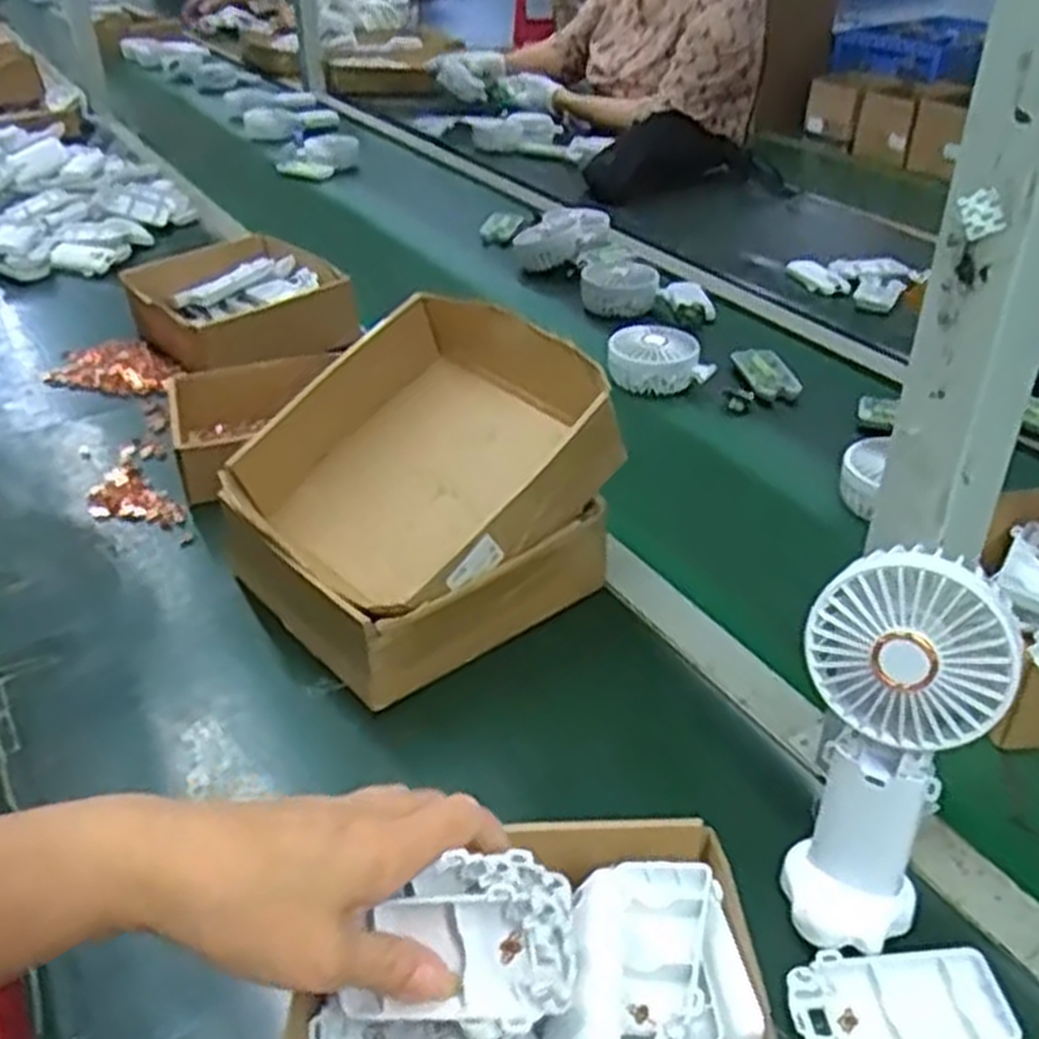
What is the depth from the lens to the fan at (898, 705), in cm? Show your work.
Opposite edges: (916, 548), (874, 955)
Physical span across the view ≈ 18.7 cm
Span in the image = sqrt((916 - 874)^2 + (955 - 548)^2) = 409 px
Focal length ≈ 1010 px
Distance = focal length * physical span / span in the image = 1010 * 18.7 / 409 = 46.2 cm
